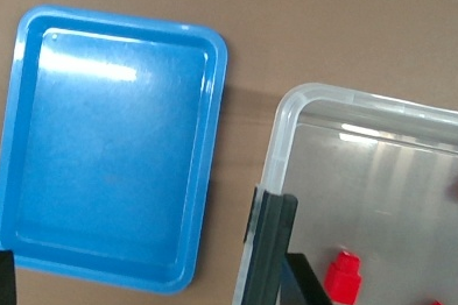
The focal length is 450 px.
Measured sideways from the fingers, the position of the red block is 207 millimeters right.
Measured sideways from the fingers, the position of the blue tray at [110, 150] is 76 millimeters left.
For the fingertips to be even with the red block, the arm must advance 351 millimeters.
